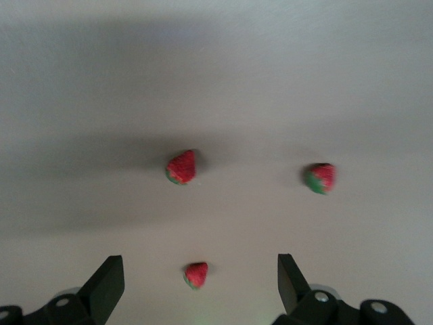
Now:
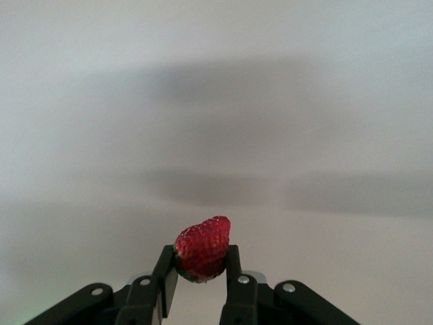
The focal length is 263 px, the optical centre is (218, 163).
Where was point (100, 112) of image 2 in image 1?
out of view
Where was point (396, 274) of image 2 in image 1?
[129, 185]
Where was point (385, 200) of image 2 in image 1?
[97, 127]
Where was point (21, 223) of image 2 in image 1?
out of view
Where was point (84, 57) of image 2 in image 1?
out of view
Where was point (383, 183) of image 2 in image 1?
[89, 113]
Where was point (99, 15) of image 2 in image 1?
out of view
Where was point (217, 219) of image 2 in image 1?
moved
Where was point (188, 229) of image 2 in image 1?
moved
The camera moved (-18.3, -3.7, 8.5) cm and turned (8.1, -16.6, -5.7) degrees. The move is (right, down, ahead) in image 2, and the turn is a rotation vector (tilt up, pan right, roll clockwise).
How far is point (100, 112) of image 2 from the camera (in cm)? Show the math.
Same point in image 1: out of view, so can't triangulate
Depth: about 26.5 cm
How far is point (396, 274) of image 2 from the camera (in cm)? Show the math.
Same point in image 1: (129, 185)
Lens distortion: small
Corrected for the turn = (129, 185) rotated by (-8.1, 16.6, 5.7) degrees = (204, 216)
Shift in x = 204 - 396 = -192 px
Pixels from centre = 204 - 218 = -14 px
Depth = (focal length * move right - pixels from centre * move ahead) / shift = (263 * (-18.3) - (-14) * 8.5) / (-192) = (-4812.9 - (-119)) / (-192) = -4693.9 / (-192) = 24.4 cm
